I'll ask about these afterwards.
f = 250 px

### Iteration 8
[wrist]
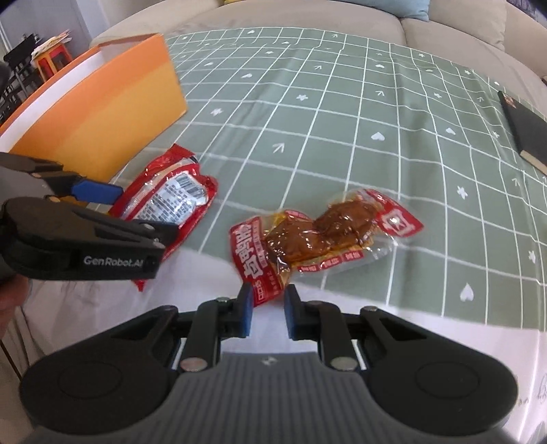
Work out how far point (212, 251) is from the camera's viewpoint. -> Depth: 7.6 inches.

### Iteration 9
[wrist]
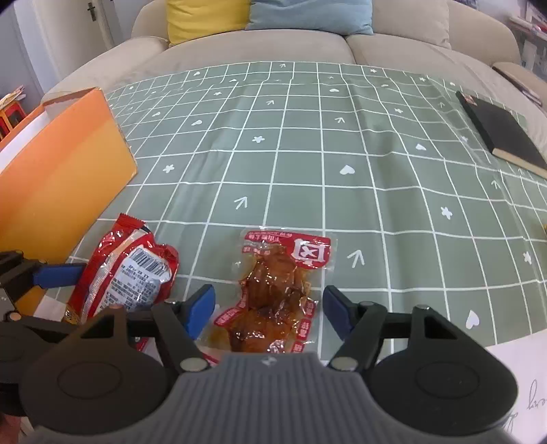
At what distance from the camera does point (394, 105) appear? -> About 12.6 inches from the camera.
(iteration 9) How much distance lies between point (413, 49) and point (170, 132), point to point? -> I'd say 27.5 inches.
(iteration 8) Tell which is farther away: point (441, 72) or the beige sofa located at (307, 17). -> The farther one is the beige sofa located at (307, 17).
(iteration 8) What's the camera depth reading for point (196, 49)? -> Its depth is about 17.1 inches.
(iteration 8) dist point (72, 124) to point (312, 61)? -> My estimate is 13.7 inches.
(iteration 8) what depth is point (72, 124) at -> 6.8 inches or so.
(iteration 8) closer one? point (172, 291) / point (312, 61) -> Point (172, 291), by the look of it.
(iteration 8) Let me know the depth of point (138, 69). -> Its depth is about 8.0 inches.
